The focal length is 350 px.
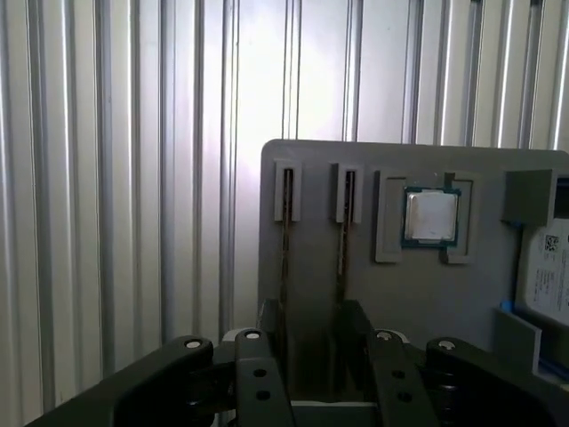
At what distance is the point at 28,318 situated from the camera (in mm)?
230

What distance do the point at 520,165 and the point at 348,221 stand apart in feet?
0.400

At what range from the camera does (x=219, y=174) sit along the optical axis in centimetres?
22.6

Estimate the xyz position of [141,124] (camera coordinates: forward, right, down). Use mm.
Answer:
(222, -91, -59)

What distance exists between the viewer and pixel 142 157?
8.80 inches

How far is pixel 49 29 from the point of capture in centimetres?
21.4

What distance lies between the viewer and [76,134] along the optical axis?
0.724ft

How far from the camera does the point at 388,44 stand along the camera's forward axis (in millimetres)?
222

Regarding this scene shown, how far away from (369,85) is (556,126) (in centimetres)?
13.0

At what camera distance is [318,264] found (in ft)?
0.738

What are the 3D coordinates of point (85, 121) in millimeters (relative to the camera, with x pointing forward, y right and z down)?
(220, -126, -61)

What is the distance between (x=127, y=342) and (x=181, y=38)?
20.1 cm

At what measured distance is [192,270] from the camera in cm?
23.2

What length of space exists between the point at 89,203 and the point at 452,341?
0.218 meters
